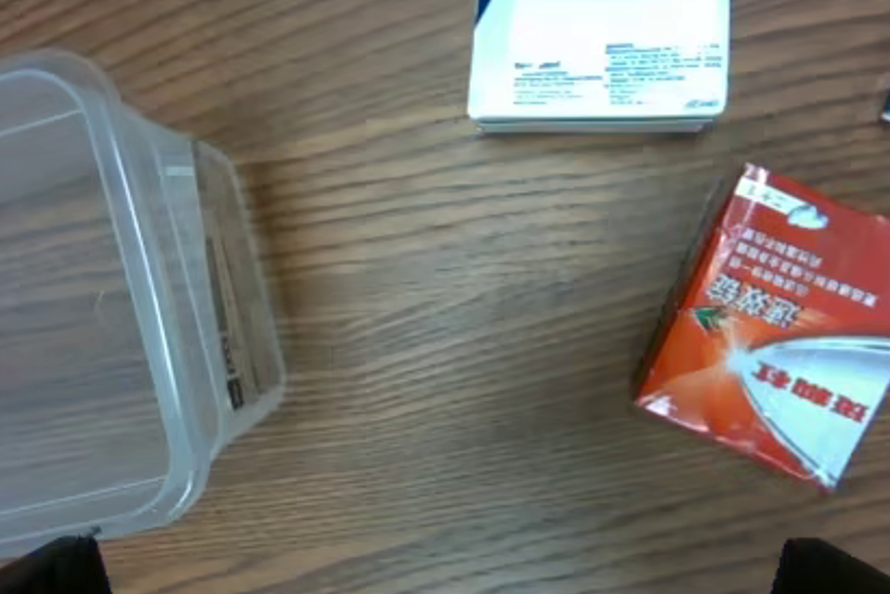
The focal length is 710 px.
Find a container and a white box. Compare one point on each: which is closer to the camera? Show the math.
Container: at (5, 289), depth ≈ 30.7 cm
White box: at (600, 31), depth ≈ 21.7 cm
Comparison: 21.7 < 30.7
Closer: white box
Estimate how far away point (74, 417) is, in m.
0.31
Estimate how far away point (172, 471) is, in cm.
18.1
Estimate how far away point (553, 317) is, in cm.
26.6
